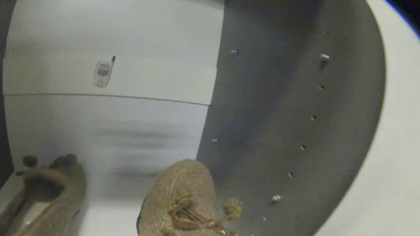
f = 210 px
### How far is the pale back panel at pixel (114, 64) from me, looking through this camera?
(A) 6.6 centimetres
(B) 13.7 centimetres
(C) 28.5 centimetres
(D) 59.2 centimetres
C

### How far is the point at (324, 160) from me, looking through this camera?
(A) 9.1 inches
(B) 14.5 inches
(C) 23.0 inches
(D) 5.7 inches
D

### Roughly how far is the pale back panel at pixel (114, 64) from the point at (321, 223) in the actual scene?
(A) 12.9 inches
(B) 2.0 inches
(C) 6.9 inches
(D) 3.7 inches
A

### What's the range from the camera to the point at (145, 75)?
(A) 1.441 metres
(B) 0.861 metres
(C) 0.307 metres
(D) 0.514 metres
C

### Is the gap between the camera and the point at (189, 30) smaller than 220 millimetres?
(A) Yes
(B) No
B

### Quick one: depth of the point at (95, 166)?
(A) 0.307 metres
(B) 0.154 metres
A

